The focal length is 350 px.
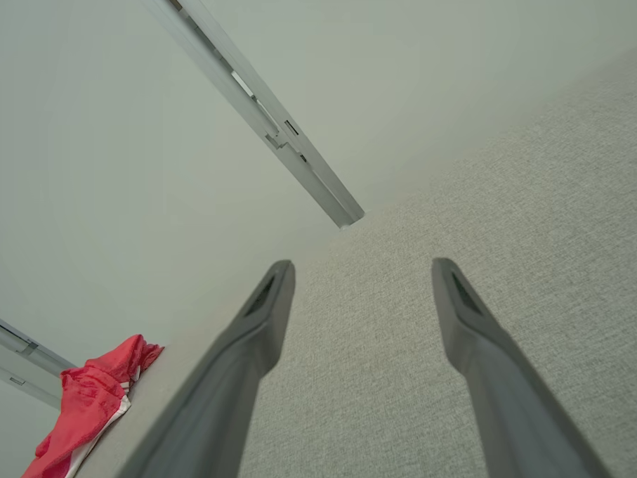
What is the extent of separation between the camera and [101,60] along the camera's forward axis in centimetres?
68.8

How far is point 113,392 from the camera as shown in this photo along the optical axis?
20.89 inches

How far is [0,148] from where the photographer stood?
797 mm

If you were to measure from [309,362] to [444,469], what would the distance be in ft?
0.49

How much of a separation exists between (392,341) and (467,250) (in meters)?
0.10

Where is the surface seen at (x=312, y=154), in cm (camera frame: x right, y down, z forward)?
(-0.9, -17.8, 74.1)

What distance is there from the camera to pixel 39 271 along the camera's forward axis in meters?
0.97

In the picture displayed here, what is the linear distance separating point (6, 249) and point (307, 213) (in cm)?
79.4

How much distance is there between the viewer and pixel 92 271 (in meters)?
0.95

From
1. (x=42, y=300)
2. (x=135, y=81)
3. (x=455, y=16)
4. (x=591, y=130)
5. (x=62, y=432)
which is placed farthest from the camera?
(x=42, y=300)

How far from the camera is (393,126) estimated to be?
69.0cm

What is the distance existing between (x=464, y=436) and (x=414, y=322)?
9.0 centimetres

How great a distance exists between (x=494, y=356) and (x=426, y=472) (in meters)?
0.15

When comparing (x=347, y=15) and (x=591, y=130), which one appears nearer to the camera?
(x=591, y=130)

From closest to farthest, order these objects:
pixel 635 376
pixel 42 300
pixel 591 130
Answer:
pixel 635 376 < pixel 591 130 < pixel 42 300

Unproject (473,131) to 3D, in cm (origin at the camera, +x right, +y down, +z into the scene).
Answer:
(31.5, -21.8, 67.9)

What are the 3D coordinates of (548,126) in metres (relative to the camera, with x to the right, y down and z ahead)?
(0.241, -0.118, 0.340)

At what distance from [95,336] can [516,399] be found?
1265mm

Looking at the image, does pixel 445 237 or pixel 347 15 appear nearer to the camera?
pixel 445 237

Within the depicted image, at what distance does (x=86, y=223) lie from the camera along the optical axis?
2.889ft

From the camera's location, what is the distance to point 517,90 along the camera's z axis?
0.63 m

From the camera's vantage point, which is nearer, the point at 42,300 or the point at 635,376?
the point at 635,376

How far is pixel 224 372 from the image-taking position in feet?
0.24
